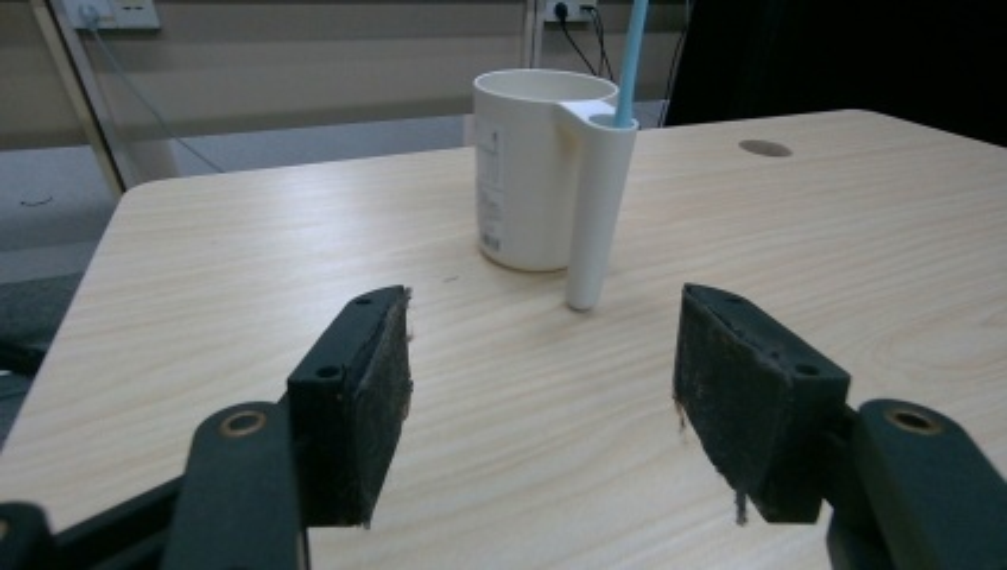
how long the cup in real life
Report lengths in centimeters. Roughly is fine. Say it as you would aloud.

Twelve centimetres.

What's the distance from my viewpoint to the thin blue stick in centimeters? Roughly is fine. Say it as you would aloud.

Twenty-one centimetres.

